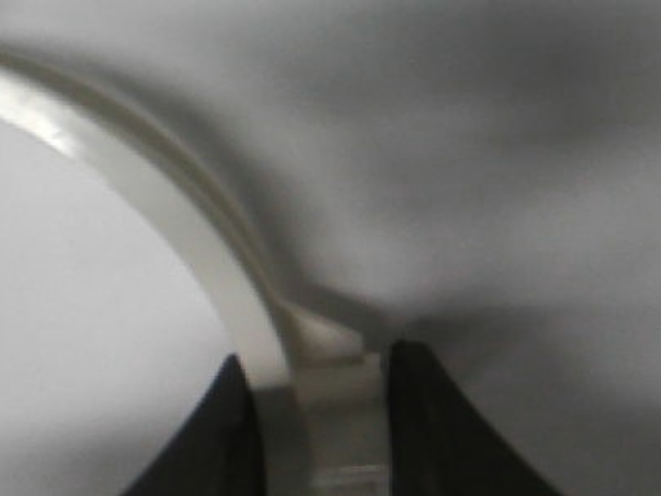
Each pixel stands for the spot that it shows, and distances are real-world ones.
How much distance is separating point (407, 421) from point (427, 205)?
3.8cm

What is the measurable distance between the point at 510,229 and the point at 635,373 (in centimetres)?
2.9

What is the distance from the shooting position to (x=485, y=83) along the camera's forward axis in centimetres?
11.9

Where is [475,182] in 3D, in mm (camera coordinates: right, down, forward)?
(22, -10, 121)

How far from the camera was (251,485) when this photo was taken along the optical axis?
0.08 metres

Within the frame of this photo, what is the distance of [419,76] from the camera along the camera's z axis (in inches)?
4.69

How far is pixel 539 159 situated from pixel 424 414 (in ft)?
0.16

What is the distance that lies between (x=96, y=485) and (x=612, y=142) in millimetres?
96

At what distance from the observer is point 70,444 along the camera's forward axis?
13.1cm

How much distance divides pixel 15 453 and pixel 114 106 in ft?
0.20

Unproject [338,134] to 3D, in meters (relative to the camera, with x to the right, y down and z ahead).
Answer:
(0.001, -0.017, 0.121)

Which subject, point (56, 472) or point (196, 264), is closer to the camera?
point (196, 264)

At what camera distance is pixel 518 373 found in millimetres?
126

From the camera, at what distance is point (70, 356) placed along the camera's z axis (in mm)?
129

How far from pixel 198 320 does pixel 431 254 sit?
0.123ft

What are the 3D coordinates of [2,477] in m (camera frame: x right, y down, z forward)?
(-0.052, 0.036, 0.132)

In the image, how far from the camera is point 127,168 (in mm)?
95

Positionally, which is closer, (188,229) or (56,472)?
(188,229)

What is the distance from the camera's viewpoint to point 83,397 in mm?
130

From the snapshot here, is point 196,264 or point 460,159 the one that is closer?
point 196,264

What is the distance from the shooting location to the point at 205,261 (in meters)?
0.10
